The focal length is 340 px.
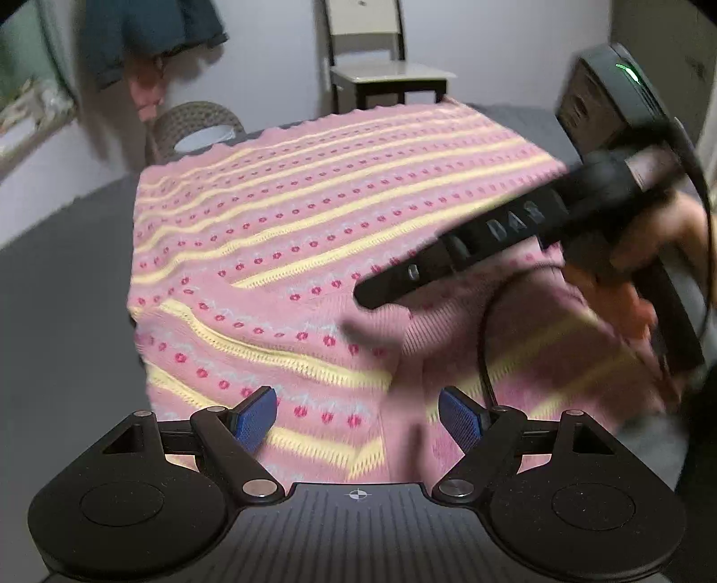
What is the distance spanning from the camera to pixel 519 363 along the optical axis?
20.1 cm

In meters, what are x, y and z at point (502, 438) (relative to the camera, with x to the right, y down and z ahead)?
(0.040, 0.034, 0.080)

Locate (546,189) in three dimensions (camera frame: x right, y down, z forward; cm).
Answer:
(6.9, -4.4, 10.1)

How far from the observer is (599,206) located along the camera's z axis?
9.4 centimetres

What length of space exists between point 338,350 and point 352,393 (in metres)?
0.027

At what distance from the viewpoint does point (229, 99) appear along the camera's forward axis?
1.265 m

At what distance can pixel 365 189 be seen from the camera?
13.49 inches

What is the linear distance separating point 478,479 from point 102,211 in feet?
1.761

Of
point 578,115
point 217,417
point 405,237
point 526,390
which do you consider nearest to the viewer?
point 217,417

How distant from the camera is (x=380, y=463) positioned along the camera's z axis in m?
0.170

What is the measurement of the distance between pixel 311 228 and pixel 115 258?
228 millimetres

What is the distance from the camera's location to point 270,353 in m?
0.196

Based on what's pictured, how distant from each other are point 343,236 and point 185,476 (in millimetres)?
260

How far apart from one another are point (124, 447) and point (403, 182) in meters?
0.347

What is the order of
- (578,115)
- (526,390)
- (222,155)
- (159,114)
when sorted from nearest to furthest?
(578,115) → (526,390) → (222,155) → (159,114)

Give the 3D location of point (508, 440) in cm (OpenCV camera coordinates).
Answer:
(4.1, 3.5, 7.9)

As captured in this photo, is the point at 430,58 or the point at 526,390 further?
the point at 430,58

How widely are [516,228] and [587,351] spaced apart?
152mm

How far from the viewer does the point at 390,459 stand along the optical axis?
0.563ft

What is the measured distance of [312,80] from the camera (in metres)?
1.322

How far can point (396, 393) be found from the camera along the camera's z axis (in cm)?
19.6

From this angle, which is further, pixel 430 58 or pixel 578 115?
pixel 430 58
